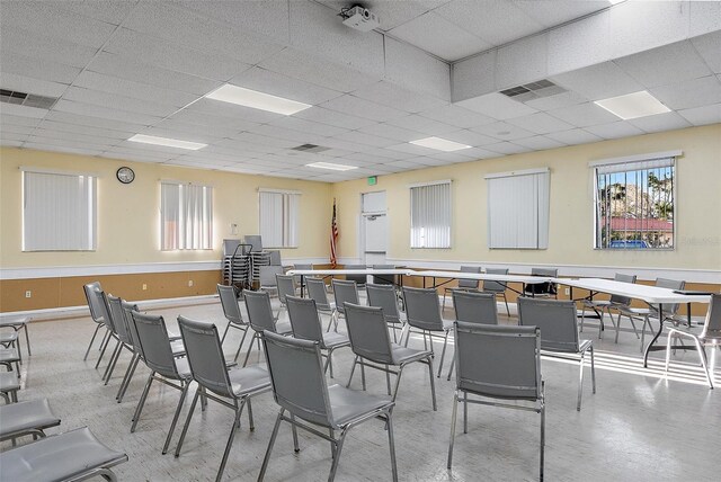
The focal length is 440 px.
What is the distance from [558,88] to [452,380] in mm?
3482

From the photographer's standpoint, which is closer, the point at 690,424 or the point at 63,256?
the point at 690,424

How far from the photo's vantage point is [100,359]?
16.2ft

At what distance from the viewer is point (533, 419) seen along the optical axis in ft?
10.7

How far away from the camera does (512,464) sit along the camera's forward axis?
101 inches

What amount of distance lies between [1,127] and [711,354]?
9941 mm

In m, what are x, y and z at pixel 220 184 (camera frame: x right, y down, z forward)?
(-3.34, -1.35, 10.44)

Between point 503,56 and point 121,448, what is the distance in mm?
5014

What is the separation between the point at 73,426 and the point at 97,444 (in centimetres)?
170

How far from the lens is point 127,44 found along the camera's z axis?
12.5 ft

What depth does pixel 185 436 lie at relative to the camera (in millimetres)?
2869

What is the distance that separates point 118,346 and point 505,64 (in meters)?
5.03

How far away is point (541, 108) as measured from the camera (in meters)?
5.77

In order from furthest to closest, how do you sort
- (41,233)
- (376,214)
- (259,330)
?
(376,214), (41,233), (259,330)

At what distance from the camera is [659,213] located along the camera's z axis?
702cm

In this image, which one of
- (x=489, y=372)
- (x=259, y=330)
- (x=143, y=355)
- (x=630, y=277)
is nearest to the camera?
(x=489, y=372)

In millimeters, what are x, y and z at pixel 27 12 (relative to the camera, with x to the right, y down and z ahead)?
(-2493, -1708, 3285)

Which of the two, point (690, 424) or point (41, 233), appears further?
point (41, 233)

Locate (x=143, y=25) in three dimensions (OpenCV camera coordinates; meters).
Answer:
(-1.73, -1.73, 3.51)

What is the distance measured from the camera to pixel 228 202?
34.7 feet

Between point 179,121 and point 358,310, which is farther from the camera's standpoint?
point 179,121

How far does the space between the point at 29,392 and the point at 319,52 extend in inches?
160

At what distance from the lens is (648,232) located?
23.4 ft
